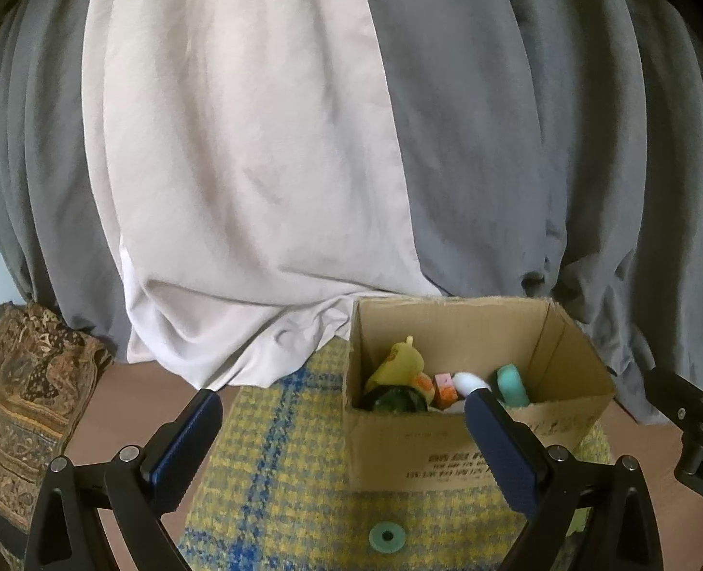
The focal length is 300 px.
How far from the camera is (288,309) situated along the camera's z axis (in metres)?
0.44

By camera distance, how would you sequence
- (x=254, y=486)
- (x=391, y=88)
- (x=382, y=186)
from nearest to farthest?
(x=254, y=486) < (x=391, y=88) < (x=382, y=186)

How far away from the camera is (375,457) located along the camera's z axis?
21.0cm

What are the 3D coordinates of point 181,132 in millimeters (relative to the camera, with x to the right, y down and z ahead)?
(-176, -165, 246)

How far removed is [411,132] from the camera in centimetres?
33.7

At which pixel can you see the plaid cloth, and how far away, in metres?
[299,510], 0.240 metres

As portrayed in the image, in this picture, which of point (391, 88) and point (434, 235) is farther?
point (434, 235)

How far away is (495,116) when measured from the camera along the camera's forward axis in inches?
10.17

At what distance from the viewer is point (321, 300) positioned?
0.45 meters

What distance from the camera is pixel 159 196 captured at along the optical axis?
0.25 m

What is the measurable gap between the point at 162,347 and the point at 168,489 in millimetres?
343

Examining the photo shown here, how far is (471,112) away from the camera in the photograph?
27.1 cm

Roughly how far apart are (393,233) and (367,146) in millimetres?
129

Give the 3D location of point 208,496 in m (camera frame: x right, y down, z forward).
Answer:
(-0.162, 0.237, 0.244)

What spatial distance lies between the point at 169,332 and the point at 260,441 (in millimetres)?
189

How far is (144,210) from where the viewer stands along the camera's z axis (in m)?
0.25

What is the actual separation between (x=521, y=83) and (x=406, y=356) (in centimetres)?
32.6

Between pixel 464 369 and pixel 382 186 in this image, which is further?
pixel 382 186
